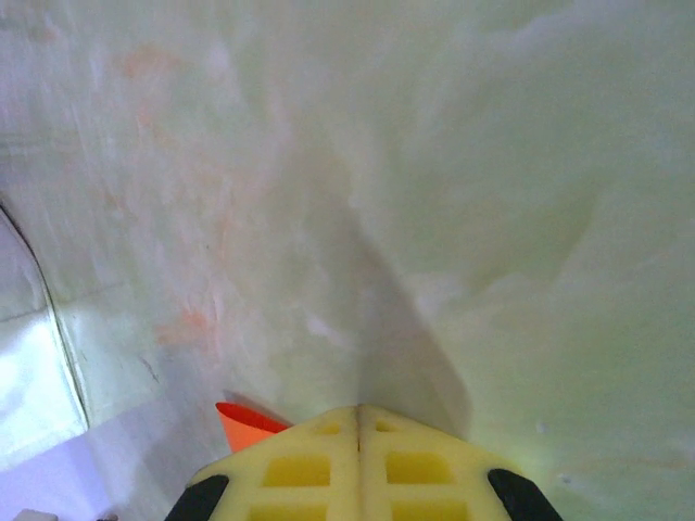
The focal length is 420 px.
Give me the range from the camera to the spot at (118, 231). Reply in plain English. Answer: Around 18 centimetres.
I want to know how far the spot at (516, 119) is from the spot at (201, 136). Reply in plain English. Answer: Estimated: 8 centimetres.
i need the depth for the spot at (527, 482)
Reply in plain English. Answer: It's about 6 centimetres away.
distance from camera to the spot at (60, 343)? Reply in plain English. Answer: 42 centimetres, roughly.
